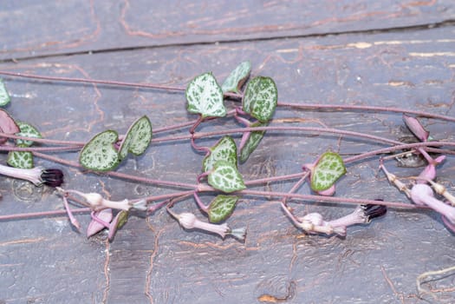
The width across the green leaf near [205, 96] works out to 1.0 centimeters.
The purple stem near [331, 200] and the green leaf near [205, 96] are 4.5 centimeters apart.
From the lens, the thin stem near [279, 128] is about 22.5 centimeters away.
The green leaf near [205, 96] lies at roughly 22.4 centimeters from the camera.
